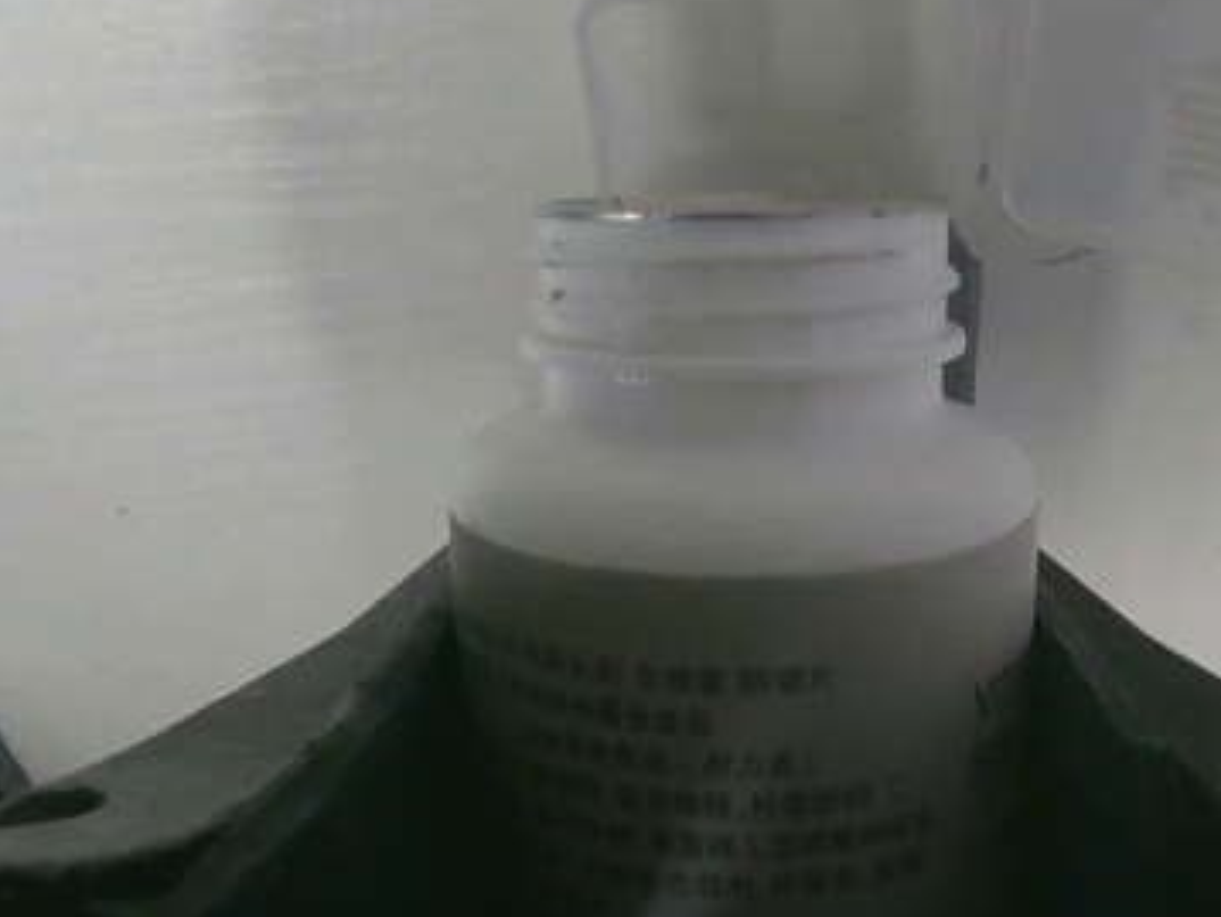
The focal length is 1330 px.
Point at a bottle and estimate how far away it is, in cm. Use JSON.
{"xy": [745, 560], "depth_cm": 9.4}
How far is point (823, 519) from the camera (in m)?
0.095
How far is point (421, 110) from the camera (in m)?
0.151
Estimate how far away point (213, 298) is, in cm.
16.4
